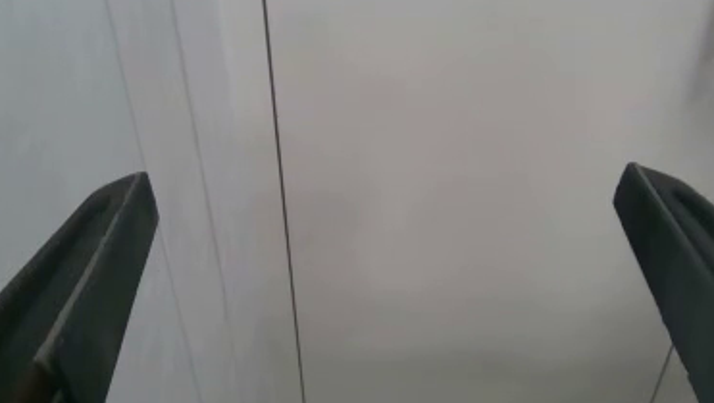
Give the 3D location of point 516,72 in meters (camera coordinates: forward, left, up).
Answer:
(0.598, -0.150, 0.121)

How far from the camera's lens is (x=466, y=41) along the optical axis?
0.578 meters

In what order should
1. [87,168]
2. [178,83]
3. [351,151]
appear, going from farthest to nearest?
[351,151]
[178,83]
[87,168]

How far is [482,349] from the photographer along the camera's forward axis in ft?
2.654

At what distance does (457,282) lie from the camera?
0.740 metres

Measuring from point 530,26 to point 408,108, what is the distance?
0.132 m

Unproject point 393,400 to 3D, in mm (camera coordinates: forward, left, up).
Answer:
(862, -50, -274)

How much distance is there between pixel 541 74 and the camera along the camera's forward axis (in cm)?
60.1

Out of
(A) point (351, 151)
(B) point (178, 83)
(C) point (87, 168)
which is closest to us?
(C) point (87, 168)

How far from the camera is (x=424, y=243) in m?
0.706

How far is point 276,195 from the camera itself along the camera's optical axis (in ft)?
2.173

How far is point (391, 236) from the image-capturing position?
2.290 feet

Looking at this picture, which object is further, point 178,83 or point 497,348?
point 497,348

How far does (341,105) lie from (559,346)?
44.3 centimetres

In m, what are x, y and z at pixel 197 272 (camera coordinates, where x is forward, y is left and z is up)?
(0.502, 0.129, -0.057)

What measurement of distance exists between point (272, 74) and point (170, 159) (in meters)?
0.180

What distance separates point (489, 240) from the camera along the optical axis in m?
0.708

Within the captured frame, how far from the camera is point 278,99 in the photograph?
1.973 feet

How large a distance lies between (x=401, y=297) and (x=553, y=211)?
201mm

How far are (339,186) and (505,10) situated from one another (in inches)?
9.19

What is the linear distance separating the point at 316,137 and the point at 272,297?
0.708ft

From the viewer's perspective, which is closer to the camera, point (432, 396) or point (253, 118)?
point (253, 118)
